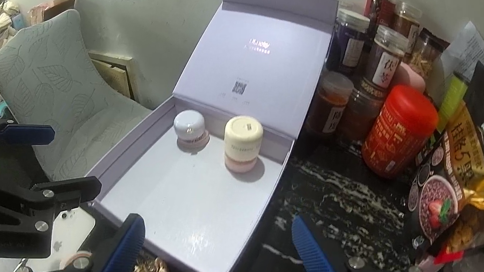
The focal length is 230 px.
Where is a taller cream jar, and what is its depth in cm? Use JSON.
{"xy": [243, 142], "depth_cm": 30.5}
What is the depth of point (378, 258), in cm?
25.7
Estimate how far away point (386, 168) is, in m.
0.334
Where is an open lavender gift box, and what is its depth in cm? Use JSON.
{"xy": [131, 153], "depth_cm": 35.0}
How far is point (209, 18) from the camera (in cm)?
52.4
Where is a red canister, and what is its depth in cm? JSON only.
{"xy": [399, 131], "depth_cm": 28.3}
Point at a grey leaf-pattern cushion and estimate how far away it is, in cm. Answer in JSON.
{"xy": [61, 87], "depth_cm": 61.6}
